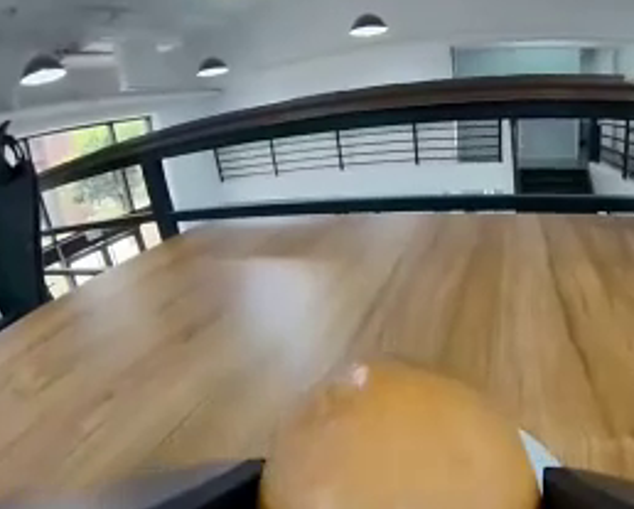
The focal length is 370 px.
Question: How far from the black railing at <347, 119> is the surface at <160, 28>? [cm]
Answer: Approx. 650.3 cm

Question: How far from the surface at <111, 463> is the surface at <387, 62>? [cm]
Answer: Approx. 667.4 cm

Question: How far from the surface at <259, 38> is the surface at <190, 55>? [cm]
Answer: Approx. 122.3 cm

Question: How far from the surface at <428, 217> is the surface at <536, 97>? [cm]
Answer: Approx. 29.4 cm

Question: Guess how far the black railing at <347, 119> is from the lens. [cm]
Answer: Approx. 73.3 cm

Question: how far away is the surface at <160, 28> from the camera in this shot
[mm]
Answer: Approx. 5605 mm

